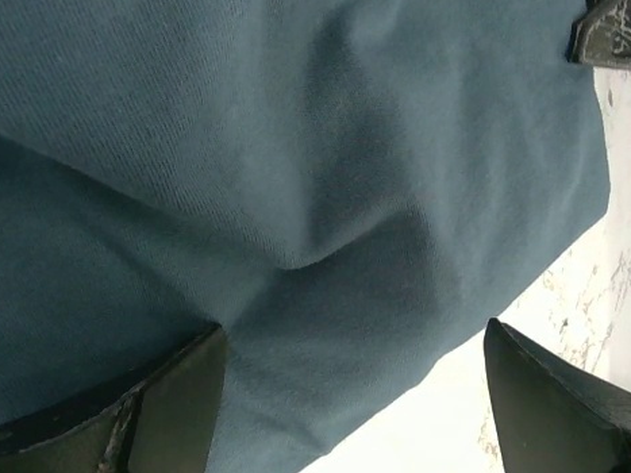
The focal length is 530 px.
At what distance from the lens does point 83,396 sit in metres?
0.097

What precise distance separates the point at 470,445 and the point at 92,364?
243mm

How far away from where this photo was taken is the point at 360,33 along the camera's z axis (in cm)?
13.1

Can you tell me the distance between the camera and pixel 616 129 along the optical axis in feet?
1.110

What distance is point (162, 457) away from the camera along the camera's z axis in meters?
0.103

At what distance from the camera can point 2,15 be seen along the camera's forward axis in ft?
0.287

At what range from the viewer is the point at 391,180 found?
0.141 metres

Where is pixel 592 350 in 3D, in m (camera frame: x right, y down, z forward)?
(0.220, 0.090, 0.399)

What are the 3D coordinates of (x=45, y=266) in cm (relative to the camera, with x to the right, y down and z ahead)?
(-5.7, 0.7, 11.6)

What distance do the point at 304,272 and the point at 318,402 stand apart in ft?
0.133

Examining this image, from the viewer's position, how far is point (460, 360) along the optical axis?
0.270m

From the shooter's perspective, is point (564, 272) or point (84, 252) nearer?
point (84, 252)

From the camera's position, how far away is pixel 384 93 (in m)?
0.135

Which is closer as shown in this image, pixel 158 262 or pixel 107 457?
pixel 107 457

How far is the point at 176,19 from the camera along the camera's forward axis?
0.322 feet

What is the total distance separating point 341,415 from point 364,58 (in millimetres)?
106

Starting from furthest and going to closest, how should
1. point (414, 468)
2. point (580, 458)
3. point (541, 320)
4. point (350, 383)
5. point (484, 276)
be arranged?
point (541, 320) → point (414, 468) → point (484, 276) → point (350, 383) → point (580, 458)

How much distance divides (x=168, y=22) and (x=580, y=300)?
34.8 cm

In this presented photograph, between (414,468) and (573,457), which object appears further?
(414,468)

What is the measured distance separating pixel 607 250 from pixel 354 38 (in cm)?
32.4

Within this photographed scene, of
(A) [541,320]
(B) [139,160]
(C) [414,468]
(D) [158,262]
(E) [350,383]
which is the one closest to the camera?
(B) [139,160]

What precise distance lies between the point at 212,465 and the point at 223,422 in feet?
0.042

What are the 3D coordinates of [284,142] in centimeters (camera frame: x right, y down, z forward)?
(-0.7, -2.1, 12.2)
